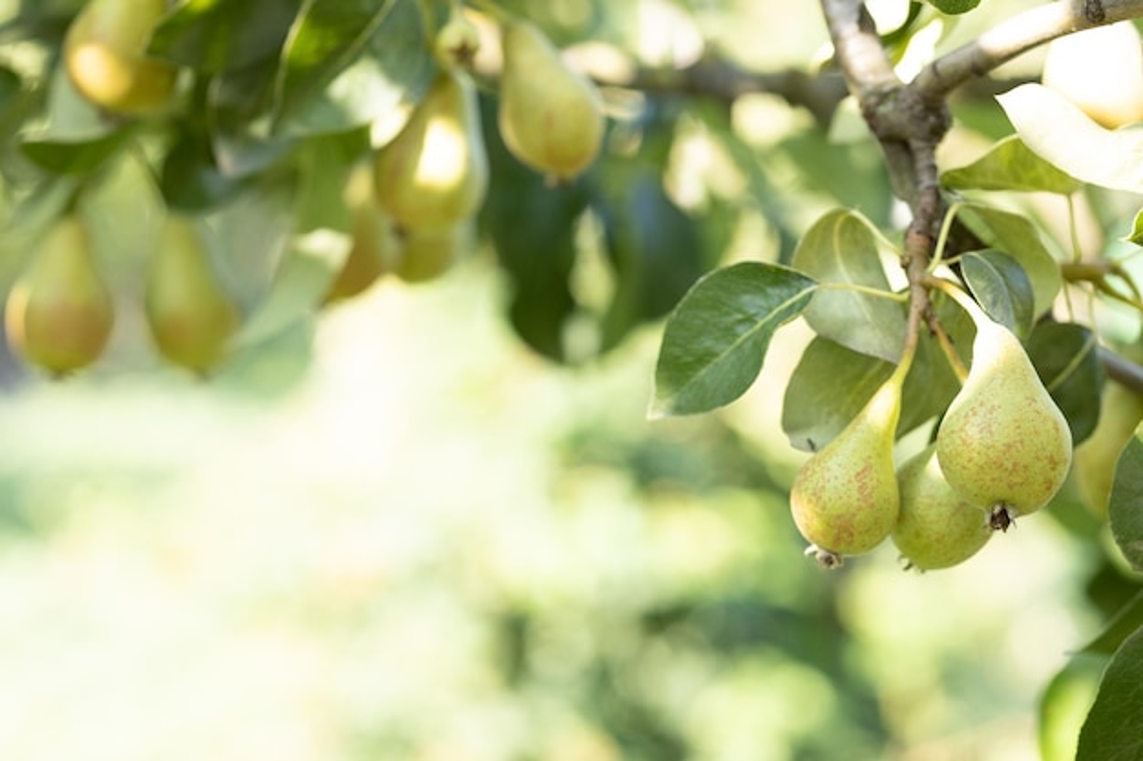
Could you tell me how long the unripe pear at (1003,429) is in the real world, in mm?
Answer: 86 millimetres.
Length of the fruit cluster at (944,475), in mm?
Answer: 110 millimetres.
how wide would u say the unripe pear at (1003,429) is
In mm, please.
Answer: 50 millimetres.
